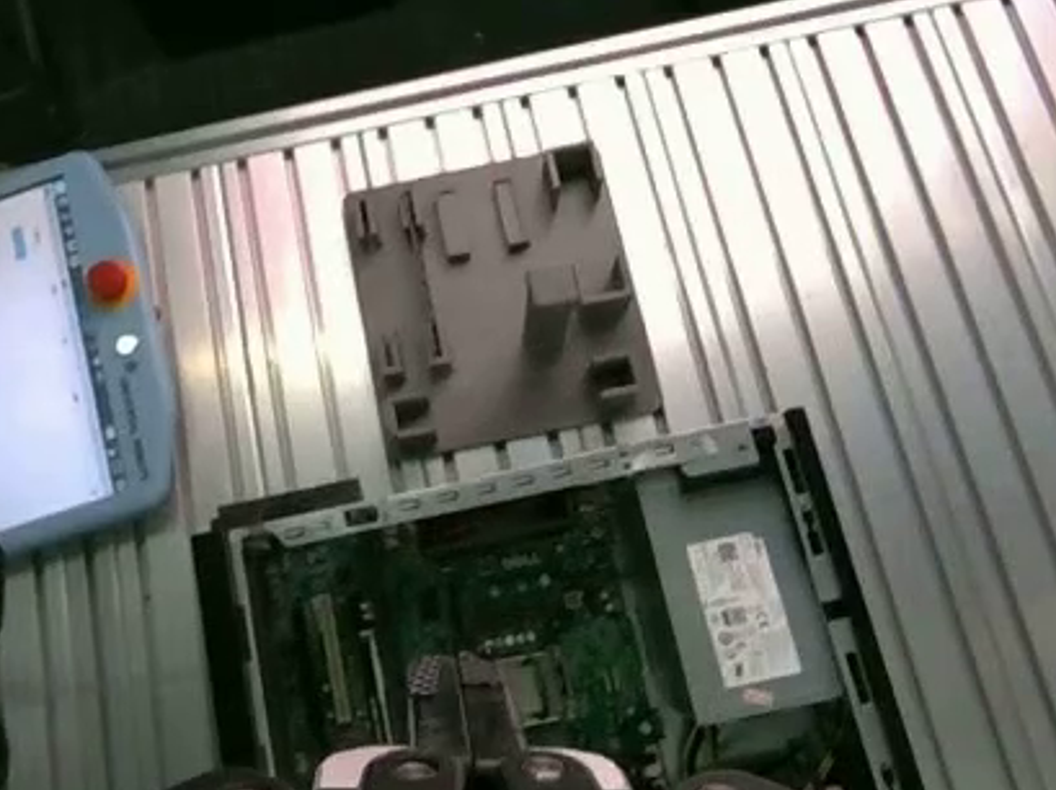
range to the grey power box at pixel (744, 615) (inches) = 22.2
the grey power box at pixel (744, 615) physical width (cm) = 8.0
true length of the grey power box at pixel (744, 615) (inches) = 4.9
